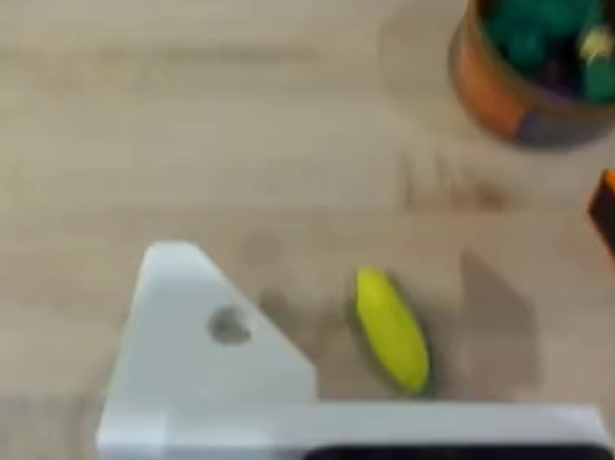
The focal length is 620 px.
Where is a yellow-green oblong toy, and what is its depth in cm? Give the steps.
Pixel: (388, 326)
Opposite edges: (367, 343), (416, 321)
Apparent size = √((416 − 367)² + (343 − 321)²) = 54 px
Real size ≈ 3.6 cm
Depth = focal length × real size ÷ apparent size = 620 × 3.6 ÷ 54 = 41.3 cm
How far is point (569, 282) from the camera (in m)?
0.438
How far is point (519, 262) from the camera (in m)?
0.443
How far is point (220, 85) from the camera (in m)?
0.500
